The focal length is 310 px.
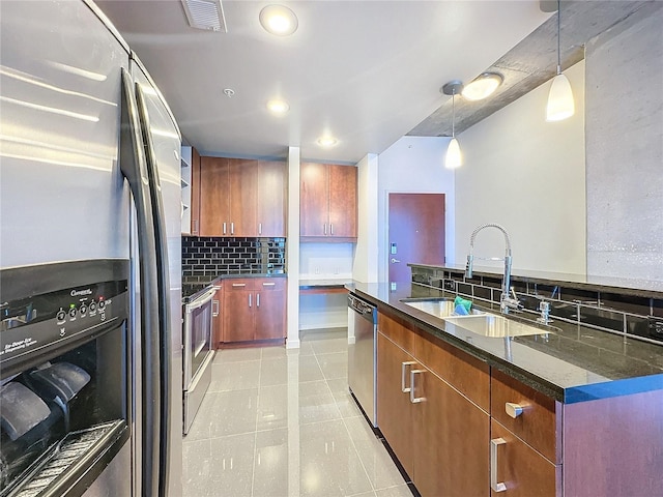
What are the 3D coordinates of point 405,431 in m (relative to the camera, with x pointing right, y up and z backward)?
(0.38, -0.94, -1.58)

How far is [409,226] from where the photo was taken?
4723 millimetres

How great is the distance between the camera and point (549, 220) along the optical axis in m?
3.37

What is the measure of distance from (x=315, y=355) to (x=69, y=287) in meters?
3.27

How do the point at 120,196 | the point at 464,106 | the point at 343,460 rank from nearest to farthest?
the point at 120,196
the point at 343,460
the point at 464,106

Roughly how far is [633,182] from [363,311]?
7.99ft

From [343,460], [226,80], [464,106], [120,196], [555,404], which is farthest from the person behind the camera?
[464,106]

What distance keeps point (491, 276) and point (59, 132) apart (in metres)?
2.05

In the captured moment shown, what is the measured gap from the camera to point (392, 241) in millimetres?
4664

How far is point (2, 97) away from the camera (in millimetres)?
366

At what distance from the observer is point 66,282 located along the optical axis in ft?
1.55

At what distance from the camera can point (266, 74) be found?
7.03ft

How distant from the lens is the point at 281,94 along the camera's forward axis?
2.45m

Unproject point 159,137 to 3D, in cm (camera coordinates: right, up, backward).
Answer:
(-48, 31, -85)

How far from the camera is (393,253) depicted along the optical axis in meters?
4.66

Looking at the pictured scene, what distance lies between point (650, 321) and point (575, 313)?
28 cm

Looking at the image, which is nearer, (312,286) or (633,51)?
(633,51)

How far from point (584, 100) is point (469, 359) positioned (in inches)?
127

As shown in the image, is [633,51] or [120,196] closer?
[120,196]

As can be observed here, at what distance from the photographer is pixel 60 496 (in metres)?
0.45

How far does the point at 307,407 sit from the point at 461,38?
8.89ft

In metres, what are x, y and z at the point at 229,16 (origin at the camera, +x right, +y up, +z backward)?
(-0.54, 1.22, -1.60)

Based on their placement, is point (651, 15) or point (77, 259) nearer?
point (77, 259)
